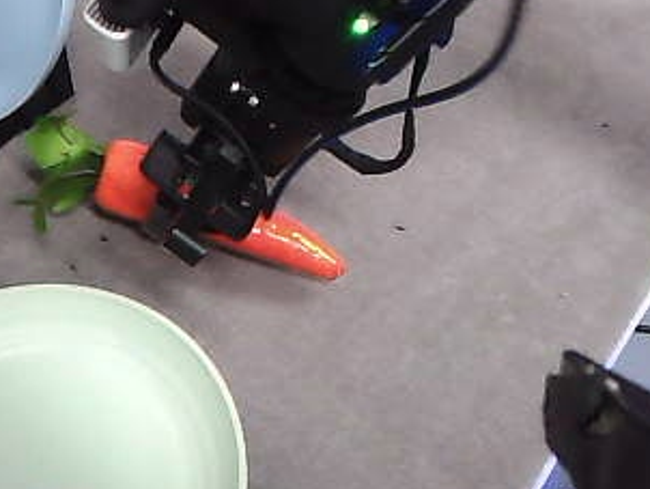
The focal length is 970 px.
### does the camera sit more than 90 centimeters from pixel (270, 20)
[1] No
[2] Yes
1

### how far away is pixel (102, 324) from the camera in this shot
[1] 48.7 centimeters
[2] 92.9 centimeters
1

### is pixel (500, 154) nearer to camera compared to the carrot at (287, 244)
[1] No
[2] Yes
1

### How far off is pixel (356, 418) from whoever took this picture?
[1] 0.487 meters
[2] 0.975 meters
1

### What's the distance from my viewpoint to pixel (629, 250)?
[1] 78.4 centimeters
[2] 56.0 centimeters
2

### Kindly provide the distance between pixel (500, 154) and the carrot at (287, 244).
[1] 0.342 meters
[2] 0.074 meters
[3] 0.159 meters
3

